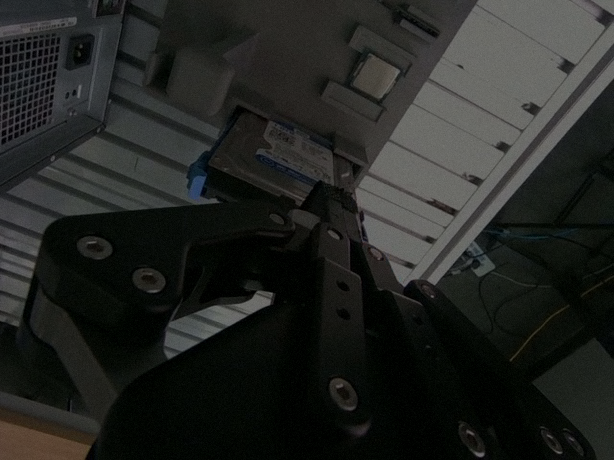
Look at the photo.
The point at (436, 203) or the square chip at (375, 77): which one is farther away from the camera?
point at (436, 203)
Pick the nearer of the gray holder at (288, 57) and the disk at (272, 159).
disk
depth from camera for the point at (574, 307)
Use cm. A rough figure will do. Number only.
132
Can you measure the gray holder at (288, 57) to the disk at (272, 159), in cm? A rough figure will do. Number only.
12
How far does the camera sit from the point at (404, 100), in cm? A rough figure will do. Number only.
33
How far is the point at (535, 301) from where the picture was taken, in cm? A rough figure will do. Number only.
154
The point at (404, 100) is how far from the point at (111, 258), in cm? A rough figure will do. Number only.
31
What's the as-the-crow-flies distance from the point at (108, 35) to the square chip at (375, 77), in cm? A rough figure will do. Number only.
22
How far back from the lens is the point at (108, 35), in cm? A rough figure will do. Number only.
31
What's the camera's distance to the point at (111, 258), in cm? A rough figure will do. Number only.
7
